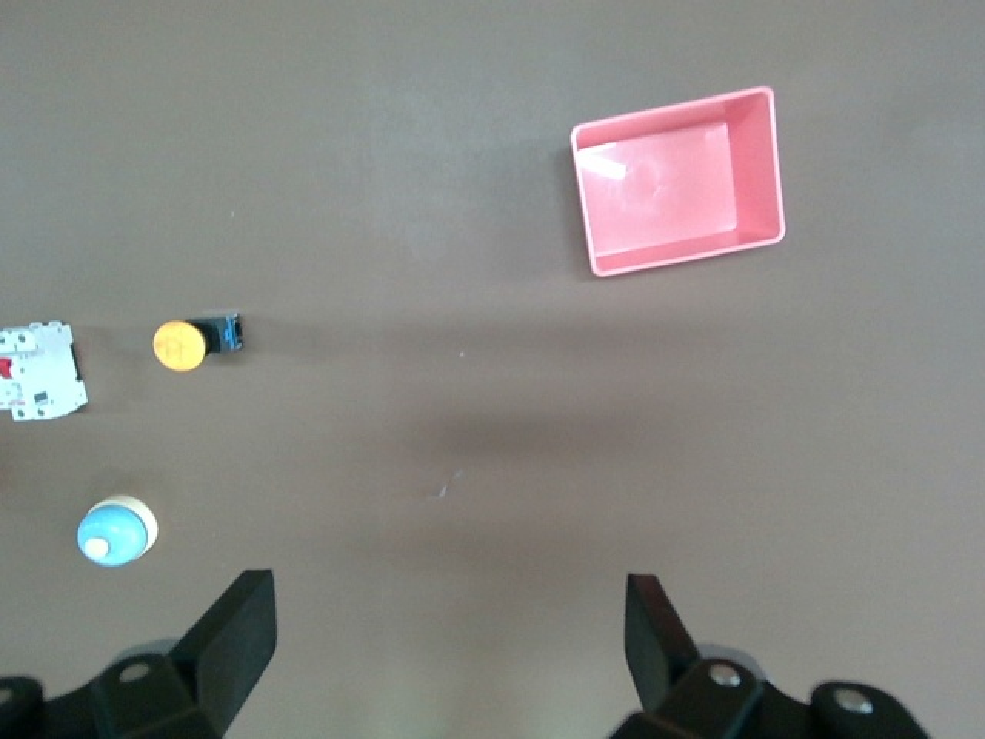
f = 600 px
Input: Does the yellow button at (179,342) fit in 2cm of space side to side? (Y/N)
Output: N.
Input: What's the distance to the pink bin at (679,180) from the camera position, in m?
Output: 0.495m.
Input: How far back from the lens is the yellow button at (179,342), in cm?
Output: 45.7cm.
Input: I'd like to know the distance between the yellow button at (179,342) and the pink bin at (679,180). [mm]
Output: 422mm.
